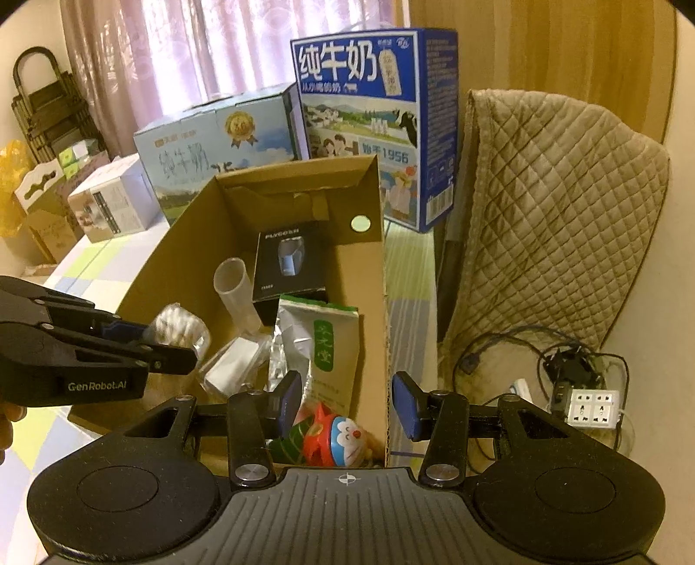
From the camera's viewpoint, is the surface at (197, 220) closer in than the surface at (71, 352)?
No
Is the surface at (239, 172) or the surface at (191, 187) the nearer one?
The surface at (239, 172)
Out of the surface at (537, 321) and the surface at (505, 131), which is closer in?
The surface at (505, 131)
